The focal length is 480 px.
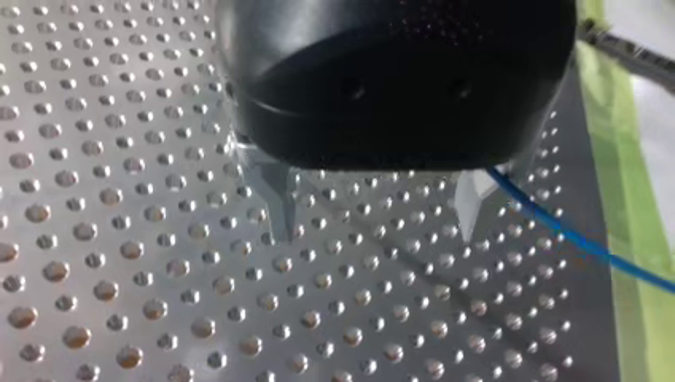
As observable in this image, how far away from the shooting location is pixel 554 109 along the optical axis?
0.375 meters

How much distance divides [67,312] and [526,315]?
0.693ft

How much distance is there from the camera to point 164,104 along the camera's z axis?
0.253 meters

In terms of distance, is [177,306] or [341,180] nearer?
[177,306]

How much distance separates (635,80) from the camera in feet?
1.424

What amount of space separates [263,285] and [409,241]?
0.270 feet

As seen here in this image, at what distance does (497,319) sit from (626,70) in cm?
32.6

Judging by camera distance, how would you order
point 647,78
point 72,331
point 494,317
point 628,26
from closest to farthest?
point 72,331
point 494,317
point 647,78
point 628,26

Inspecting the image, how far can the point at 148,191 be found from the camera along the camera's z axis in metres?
0.224

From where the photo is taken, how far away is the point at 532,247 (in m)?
0.282

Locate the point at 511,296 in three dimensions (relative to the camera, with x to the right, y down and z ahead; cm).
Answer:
(8.9, 4.8, 25.6)

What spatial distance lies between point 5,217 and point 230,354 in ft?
0.346

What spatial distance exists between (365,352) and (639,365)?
6.15 inches

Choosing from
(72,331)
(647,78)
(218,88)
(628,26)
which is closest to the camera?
(72,331)

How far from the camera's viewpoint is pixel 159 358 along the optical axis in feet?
0.601

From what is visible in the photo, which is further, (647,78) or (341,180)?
(647,78)

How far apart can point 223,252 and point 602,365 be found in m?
0.199

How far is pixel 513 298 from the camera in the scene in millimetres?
256

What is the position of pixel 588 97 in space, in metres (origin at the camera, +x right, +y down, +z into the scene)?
(0.203, -0.090, 0.402)

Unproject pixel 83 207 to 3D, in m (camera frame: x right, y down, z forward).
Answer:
(-0.111, 0.001, 0.207)

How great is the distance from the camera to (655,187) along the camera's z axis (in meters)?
0.361

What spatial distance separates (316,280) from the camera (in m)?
0.225

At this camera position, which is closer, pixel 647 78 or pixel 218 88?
pixel 218 88
